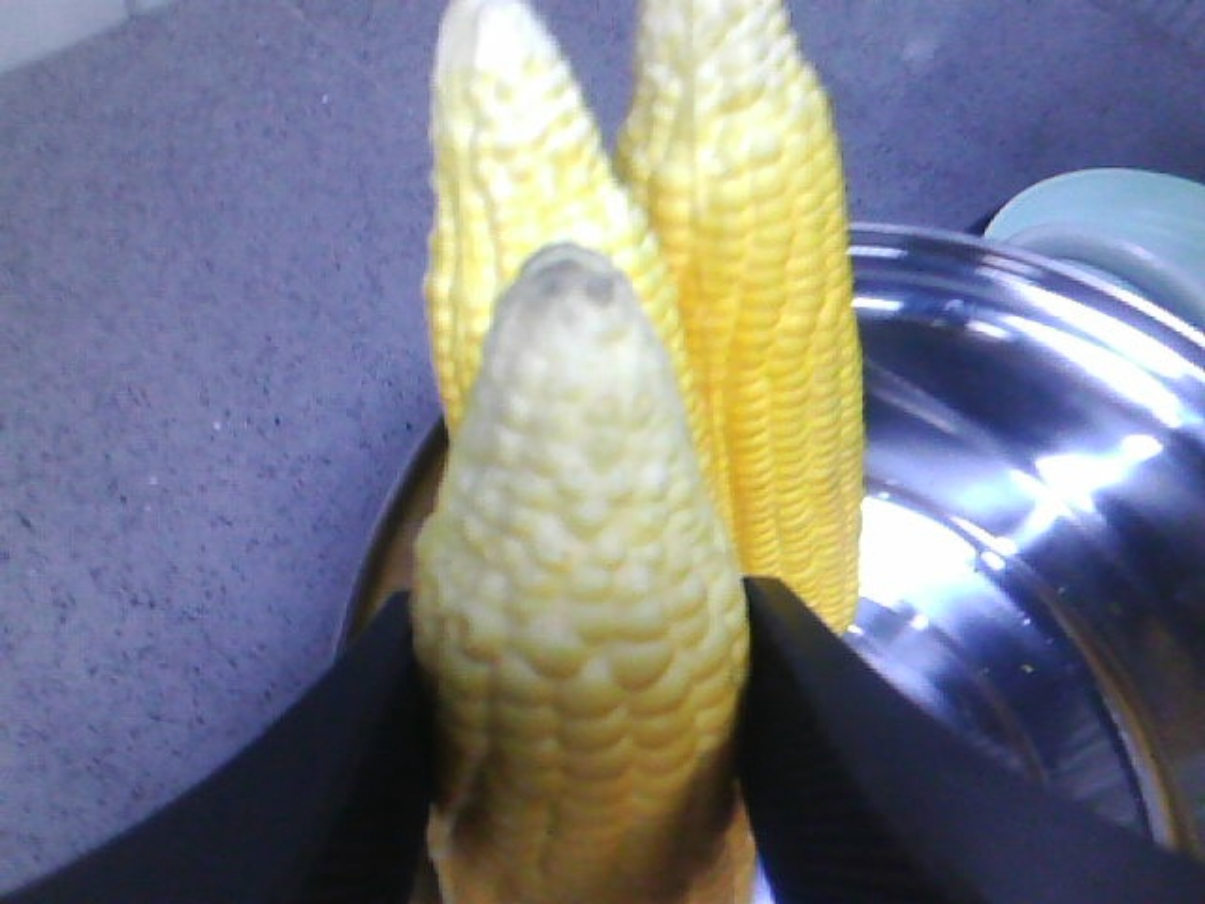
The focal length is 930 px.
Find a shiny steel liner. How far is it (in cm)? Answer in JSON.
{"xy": [1030, 611], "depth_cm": 27.0}
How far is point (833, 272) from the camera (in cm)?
17.1
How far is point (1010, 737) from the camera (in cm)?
26.3
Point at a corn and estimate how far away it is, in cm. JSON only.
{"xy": [584, 635], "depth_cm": 9.2}
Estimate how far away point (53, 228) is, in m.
0.38
